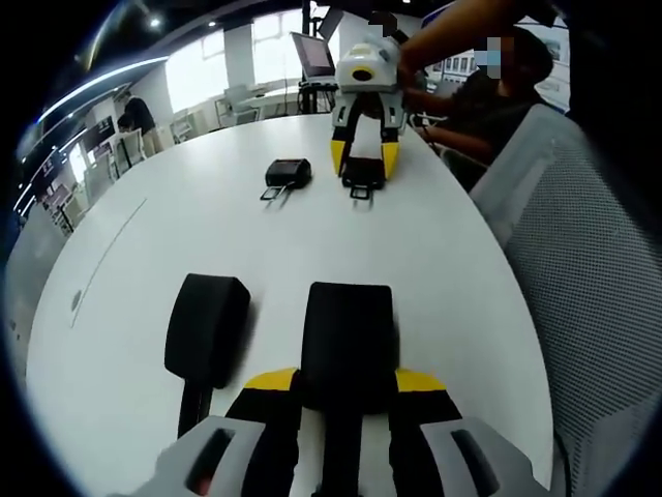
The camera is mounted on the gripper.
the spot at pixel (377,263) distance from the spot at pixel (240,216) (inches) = 6.1
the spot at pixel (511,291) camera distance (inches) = 6.1
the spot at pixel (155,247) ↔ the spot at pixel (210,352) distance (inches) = 7.4
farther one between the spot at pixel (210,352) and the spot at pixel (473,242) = spot at pixel (473,242)
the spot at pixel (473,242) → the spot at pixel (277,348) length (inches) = 7.9
